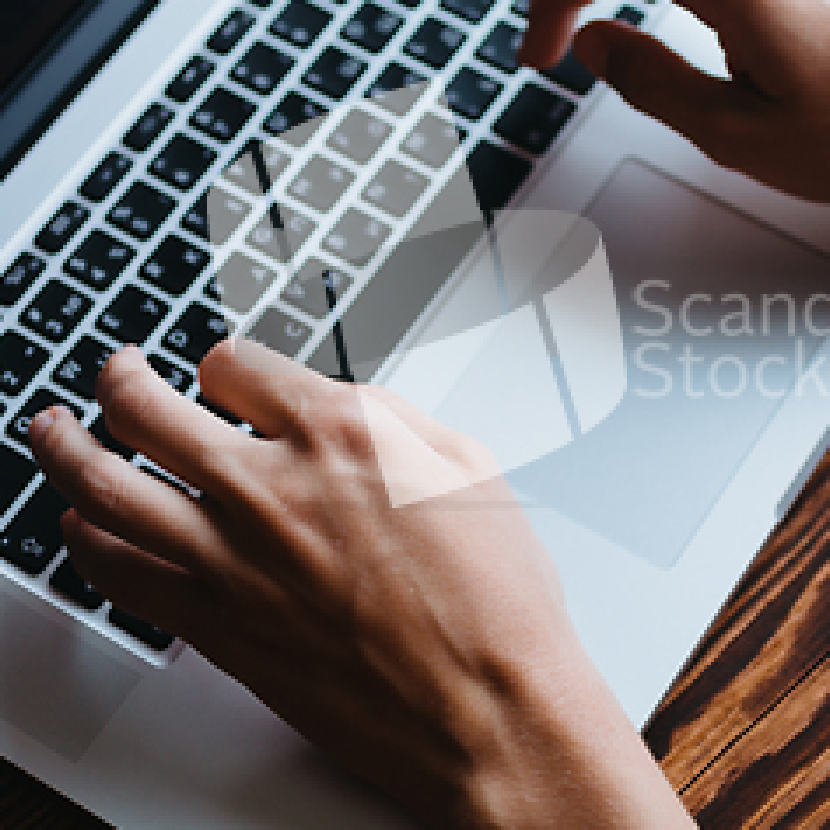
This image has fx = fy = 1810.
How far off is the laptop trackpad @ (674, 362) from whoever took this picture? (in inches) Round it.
20 inches.

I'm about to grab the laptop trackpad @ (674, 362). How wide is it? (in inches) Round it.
4 inches.

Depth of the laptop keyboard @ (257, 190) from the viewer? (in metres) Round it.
0.50 metres.

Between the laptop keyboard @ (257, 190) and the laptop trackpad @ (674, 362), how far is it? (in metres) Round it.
0.12 metres.

